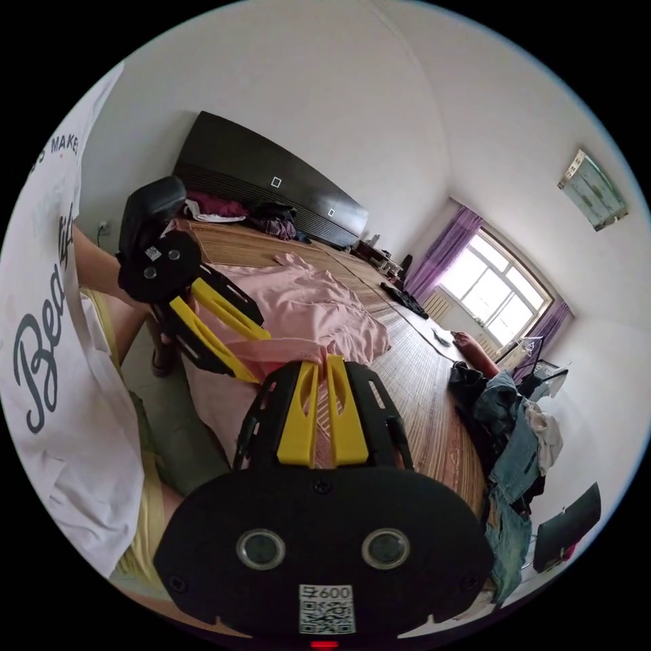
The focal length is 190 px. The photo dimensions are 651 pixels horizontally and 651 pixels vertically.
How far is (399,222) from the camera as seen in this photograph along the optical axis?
4.092 m

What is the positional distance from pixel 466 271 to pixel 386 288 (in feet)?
16.346

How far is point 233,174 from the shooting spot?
135.3 cm

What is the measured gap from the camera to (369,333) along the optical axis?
102.8cm

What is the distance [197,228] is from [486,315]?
23.365 feet

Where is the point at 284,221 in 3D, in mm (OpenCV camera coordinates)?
(-393, -1073, 1633)

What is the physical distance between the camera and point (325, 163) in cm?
195.4

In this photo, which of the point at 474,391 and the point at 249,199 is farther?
the point at 249,199

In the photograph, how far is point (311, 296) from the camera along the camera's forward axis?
948 mm

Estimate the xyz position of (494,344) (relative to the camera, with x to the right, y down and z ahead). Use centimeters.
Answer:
(536.3, 33.7, 469.1)

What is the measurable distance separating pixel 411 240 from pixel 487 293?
3015 millimetres

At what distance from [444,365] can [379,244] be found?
3849 millimetres

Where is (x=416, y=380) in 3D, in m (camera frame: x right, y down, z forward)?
(0.482, 0.247, 0.937)

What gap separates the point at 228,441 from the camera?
426 millimetres

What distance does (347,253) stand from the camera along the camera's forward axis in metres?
2.880

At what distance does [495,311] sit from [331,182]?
19.873ft

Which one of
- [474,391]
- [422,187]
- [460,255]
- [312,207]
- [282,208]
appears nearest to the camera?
[474,391]

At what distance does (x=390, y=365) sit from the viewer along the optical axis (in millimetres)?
913

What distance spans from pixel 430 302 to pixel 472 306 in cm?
146.1

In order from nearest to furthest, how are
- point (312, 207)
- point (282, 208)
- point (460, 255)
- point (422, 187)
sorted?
point (282, 208) → point (312, 207) → point (422, 187) → point (460, 255)

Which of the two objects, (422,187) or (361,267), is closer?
(361,267)

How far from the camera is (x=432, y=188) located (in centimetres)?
371.0

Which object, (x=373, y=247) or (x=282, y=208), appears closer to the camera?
(x=282, y=208)
